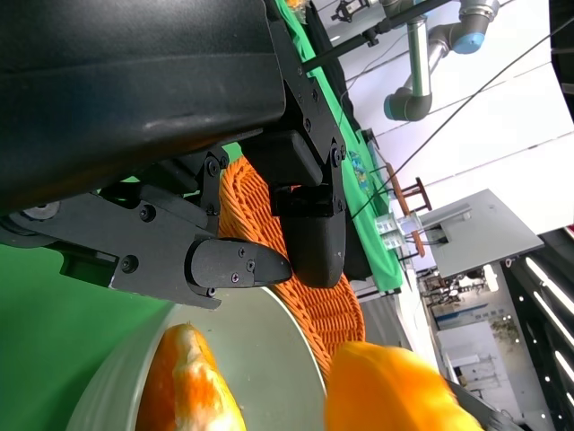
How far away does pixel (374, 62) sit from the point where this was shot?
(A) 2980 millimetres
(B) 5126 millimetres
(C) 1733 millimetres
C

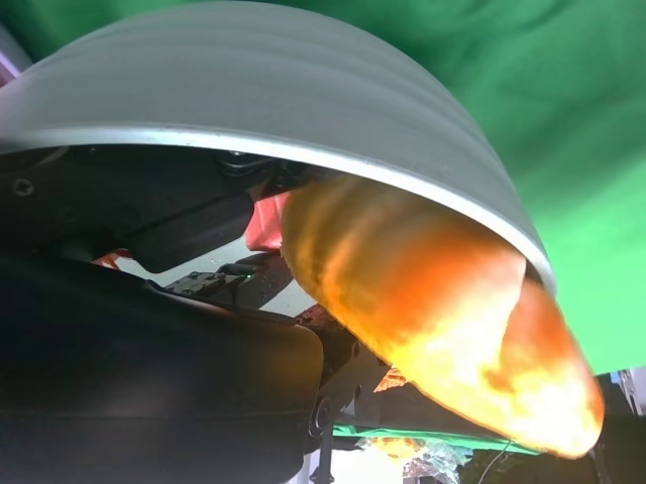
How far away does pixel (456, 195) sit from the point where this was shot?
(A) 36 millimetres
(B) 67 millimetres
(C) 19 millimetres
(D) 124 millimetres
B

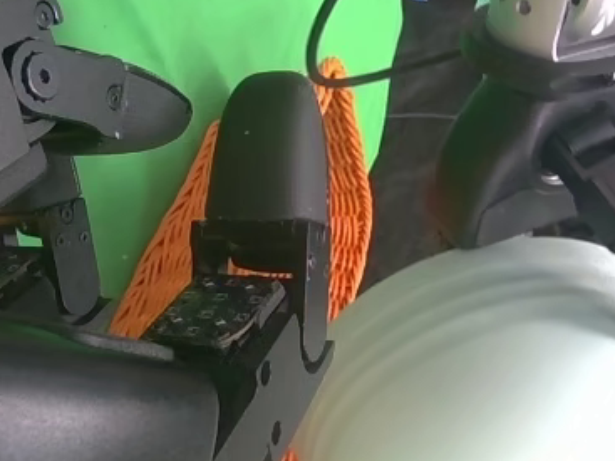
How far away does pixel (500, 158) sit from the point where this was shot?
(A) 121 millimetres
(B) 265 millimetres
B

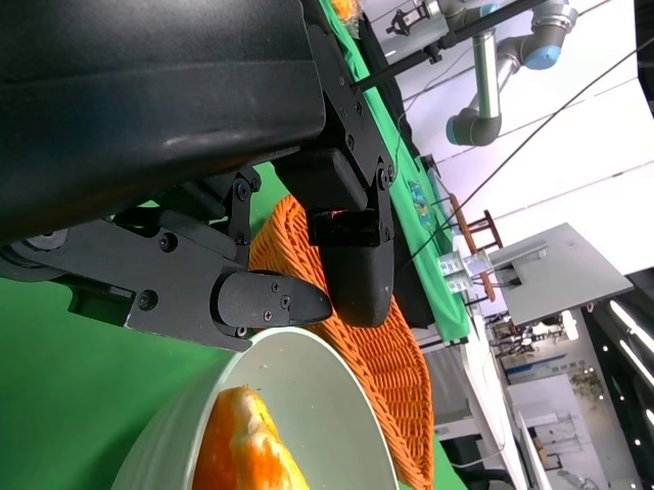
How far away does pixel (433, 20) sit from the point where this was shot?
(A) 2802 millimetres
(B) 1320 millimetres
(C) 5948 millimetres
B

